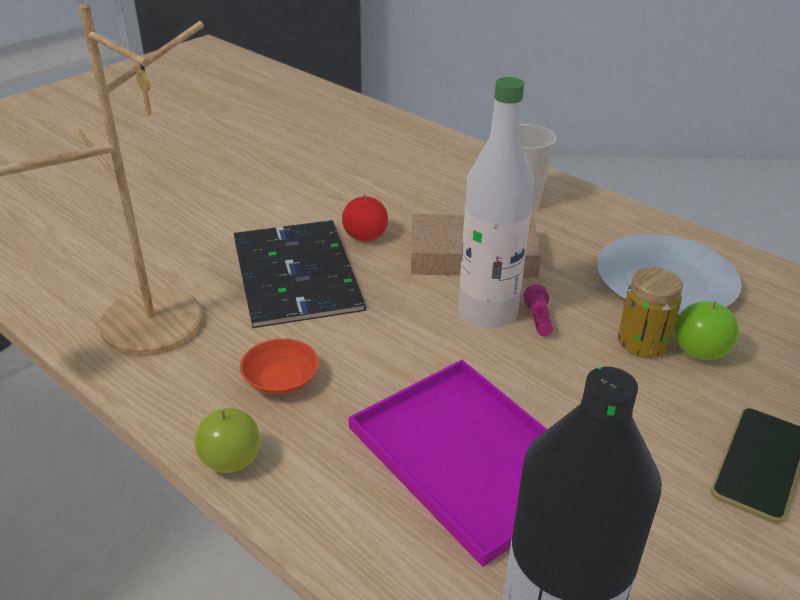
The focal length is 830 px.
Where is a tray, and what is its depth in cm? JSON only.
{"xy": [455, 452], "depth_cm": 85.2}
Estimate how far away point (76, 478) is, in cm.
201.7
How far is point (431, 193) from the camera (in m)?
1.283
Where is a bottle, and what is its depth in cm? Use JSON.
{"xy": [497, 217], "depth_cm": 92.5}
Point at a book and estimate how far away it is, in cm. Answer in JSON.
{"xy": [296, 274], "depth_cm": 109.0}
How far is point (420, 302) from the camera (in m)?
1.060
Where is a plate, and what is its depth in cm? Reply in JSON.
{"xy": [675, 256], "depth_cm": 114.1}
